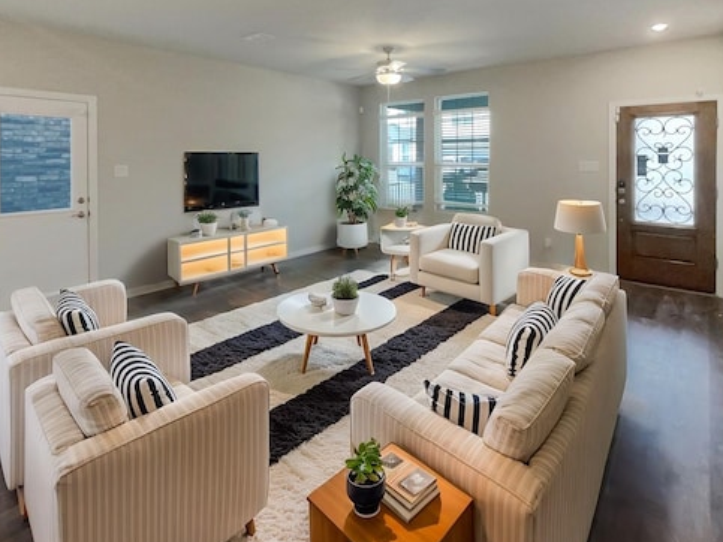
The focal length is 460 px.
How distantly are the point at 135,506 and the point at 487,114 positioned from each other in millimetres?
6100

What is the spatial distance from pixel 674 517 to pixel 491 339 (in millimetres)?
1106

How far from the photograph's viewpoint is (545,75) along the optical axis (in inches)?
220

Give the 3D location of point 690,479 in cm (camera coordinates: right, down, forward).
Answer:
(150, 95, 217)

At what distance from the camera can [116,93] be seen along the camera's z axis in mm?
4673

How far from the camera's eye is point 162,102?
5.05 metres

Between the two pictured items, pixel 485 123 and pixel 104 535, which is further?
pixel 485 123

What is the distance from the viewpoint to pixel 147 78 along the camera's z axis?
490 cm

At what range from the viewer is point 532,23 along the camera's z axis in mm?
4091

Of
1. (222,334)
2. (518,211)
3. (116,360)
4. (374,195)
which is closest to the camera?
(116,360)

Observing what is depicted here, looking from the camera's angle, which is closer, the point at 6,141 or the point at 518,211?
the point at 6,141

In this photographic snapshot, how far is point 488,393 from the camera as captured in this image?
7.02ft

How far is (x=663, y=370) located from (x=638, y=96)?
3261 millimetres

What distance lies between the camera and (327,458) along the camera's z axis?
7.54ft

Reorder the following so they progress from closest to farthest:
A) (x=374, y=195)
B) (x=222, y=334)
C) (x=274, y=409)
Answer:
(x=274, y=409), (x=222, y=334), (x=374, y=195)

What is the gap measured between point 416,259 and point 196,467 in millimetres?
3584

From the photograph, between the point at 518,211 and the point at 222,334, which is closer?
the point at 222,334

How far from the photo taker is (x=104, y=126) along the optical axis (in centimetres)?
463

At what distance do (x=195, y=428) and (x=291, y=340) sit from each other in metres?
2.17

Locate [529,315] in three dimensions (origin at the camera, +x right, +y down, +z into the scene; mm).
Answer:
(840, 217, 2345)

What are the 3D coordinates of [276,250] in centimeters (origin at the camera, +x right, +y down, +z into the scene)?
(-109, -27, 594)

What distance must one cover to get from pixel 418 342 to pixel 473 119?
400 centimetres

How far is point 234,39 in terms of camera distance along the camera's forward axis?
459cm
